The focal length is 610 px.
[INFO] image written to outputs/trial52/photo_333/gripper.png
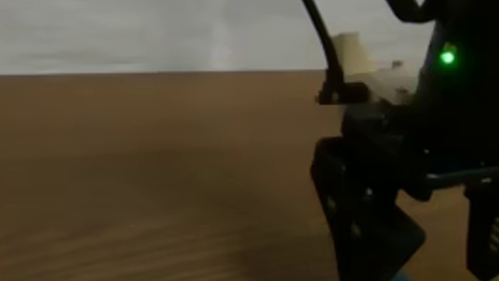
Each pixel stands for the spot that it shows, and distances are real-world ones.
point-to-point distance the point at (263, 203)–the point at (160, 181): 8.0 centimetres
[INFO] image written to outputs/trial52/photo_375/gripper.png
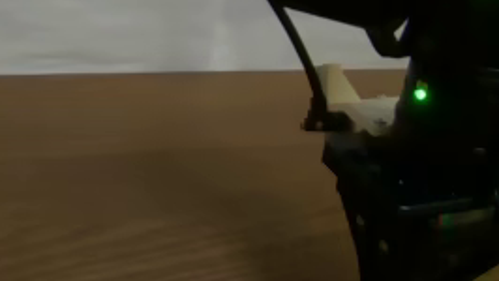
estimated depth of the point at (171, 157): 50.8 centimetres
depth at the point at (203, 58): 68.1 centimetres
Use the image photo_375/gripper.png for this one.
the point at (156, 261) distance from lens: 38.9 centimetres
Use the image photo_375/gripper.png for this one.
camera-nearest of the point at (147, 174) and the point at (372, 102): the point at (372, 102)
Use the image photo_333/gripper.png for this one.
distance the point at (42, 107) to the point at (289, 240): 26.6 centimetres
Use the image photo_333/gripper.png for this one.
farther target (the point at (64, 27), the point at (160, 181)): the point at (64, 27)
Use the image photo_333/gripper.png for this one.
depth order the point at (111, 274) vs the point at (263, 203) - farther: the point at (263, 203)
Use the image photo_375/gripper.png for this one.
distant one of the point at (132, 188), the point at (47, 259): the point at (132, 188)
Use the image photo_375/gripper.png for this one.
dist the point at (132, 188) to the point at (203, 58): 26.0 centimetres
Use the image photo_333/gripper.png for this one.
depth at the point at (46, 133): 50.6 centimetres
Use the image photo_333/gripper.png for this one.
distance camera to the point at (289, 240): 43.6 centimetres
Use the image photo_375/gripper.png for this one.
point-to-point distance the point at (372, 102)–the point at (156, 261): 16.3 centimetres
